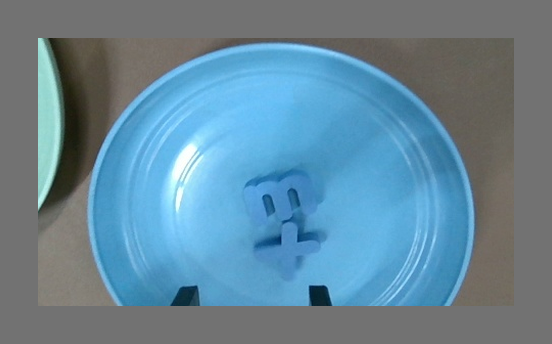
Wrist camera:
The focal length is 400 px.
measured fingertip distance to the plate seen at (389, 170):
4 inches
